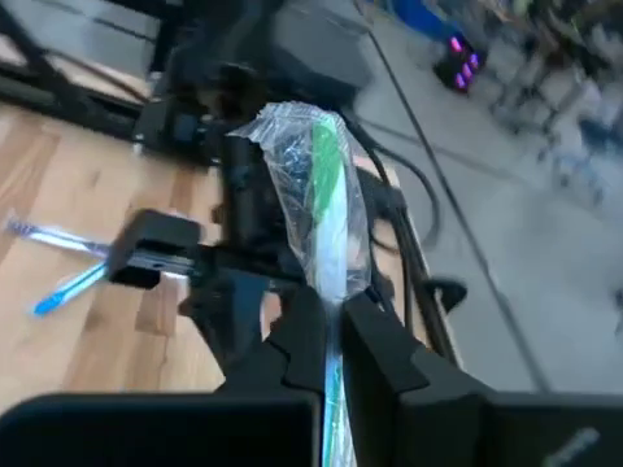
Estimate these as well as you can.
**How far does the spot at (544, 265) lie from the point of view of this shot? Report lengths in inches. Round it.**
Somewhere near 112 inches.

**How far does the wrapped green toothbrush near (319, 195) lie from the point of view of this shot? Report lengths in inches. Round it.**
Somewhere near 4 inches.

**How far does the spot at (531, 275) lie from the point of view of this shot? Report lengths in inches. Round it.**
Somewhere near 106 inches.

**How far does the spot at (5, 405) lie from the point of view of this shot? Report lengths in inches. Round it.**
Somewhere near 12 inches.

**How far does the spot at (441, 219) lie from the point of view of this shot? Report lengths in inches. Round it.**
Somewhere near 106 inches.

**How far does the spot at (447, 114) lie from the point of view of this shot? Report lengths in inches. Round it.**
Somewhere near 163 inches.

